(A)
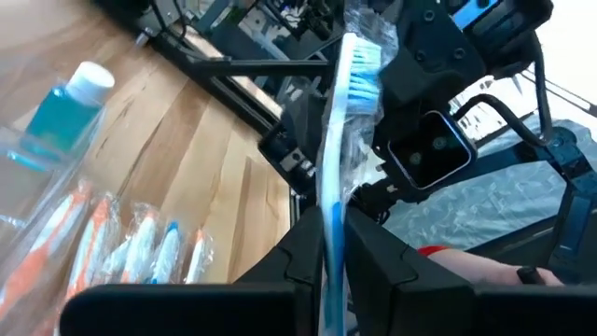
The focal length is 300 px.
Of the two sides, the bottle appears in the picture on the left.
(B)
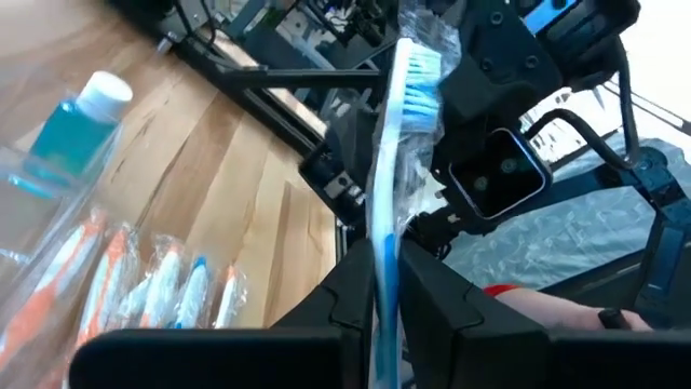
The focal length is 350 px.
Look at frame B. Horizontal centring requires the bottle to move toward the right.
